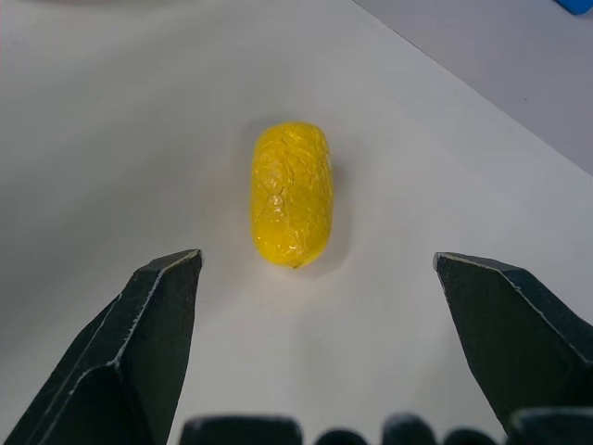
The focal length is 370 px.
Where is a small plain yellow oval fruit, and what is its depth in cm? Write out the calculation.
Pixel: (290, 194)
Edge pixels: (288, 267), (295, 122)
Span in the image = sqrt((295 - 288)^2 + (267 - 122)^2) = 145 px
Actual span ≈ 7.8 cm
Depth = focal length * actual span / span in the image = 370 * 7.8 / 145 = 19.9 cm
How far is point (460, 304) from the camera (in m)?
0.09
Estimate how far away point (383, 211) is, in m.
0.23
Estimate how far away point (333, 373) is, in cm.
18.4
